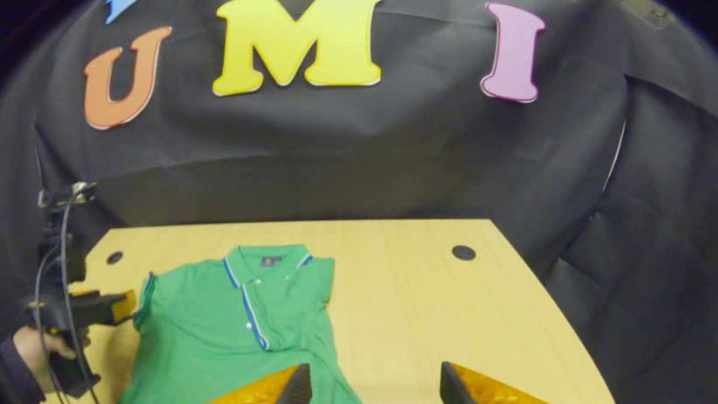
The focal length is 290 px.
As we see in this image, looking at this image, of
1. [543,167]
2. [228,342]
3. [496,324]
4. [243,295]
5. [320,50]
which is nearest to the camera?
[228,342]

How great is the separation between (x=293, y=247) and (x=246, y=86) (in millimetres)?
406

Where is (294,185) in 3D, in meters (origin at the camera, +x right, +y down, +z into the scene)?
(-0.148, -0.045, 0.629)

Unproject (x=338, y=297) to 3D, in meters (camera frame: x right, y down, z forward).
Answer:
(-0.035, 0.176, 0.433)

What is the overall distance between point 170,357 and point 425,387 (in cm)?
37.5

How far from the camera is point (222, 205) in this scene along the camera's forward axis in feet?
2.093

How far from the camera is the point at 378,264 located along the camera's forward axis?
1.703ft

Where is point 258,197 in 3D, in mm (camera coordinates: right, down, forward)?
(-238, -19, 636)

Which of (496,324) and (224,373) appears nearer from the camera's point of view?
(224,373)

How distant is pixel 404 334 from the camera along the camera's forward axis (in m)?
0.359

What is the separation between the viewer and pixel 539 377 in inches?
10.16

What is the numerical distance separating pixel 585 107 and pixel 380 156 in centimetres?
57.8

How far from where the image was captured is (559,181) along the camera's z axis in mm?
617

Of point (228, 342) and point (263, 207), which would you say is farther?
point (263, 207)

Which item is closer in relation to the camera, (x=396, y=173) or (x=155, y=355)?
(x=155, y=355)

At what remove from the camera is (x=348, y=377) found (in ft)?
0.953

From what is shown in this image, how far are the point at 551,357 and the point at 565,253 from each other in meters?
0.609

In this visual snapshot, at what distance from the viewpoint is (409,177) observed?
634 mm

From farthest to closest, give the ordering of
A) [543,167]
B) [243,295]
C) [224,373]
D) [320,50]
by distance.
[543,167], [320,50], [243,295], [224,373]

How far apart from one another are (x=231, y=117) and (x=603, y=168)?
0.973m

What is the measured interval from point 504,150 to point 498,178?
0.283 feet

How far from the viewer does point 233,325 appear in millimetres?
362

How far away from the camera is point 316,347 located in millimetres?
324
